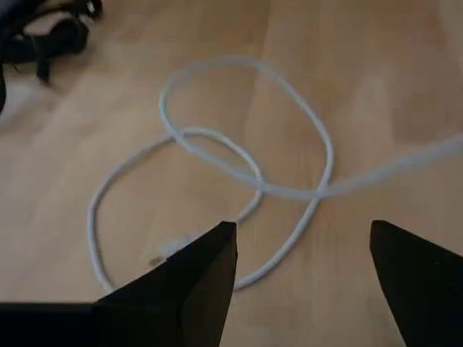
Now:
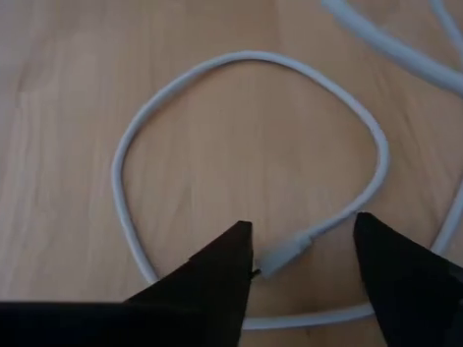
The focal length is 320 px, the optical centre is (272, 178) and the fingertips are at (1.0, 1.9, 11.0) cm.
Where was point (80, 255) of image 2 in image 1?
[64, 259]
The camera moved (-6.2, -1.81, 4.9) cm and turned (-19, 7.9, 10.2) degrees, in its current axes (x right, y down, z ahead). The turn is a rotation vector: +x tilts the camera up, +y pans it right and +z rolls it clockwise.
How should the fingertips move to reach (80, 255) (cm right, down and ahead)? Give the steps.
Same point in image 1: (64, 259)
Lens distortion: small
With the camera's turn undone = (64, 259) rotated by (19, -7.9, -10.2) degrees = (17, 195)
Shift in x = 17 - 80 = -63 px
Pixels from centre = 17 - 272 = -255 px
Depth = (focal length × move right - pixels from centre × move ahead) / shift = (320 × (-6.2) - (-255) × 4.9) / (-63) = (-1984 - (-1249.5)) / (-63) = -734.5 / (-63) = 11.7 cm
Right of the camera = (x - centre x) × depth / focal length = (80 - 272) × 11.7 / 320 = -7.0 cm
Down from the camera = (y - centre y) × depth / focal length = (255 - 178) × 11.7 / 320 = 2.8 cm
Offset = (right, down, depth) - fingertips = (-7.0, 2.8, 11.7) - (1.0, 1.9, 11.0) = (-8.0, 0.9, 0.7) cm
Between the fingers? no
